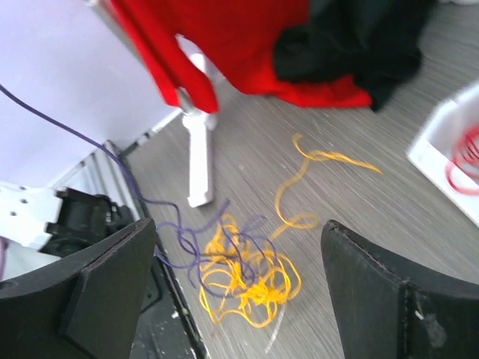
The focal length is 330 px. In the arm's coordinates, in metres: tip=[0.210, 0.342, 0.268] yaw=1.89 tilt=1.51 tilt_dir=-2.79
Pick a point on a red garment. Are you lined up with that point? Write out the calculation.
Red garment: at (233, 28)
Where the gripper would land if lowered vertically: (340, 337)
Gap right in the image ~ -0.053 m
Gap up in the image ~ 0.383 m
Image right, in the arm's axes = (cos(yaw), sin(yaw)) = (cos(1.89), sin(1.89)) = (-0.314, 0.949)
Image up, in the arm's axes = (-sin(yaw), cos(yaw)) = (-0.949, -0.314)
Move = gap right * image right + gap up * image up = -0.053 * (-0.314, 0.949) + 0.383 * (-0.949, -0.314) = (-0.347, -0.171) m
Goal = tip + move = (0.210, 0.342) + (-0.347, -0.171) = (-0.137, 0.171) m
Distance to move = sqrt((-0.347)**2 + (-0.171)**2) = 0.387 m
Lined up (within 0.02 m)? 0.387 >= 0.02, so no
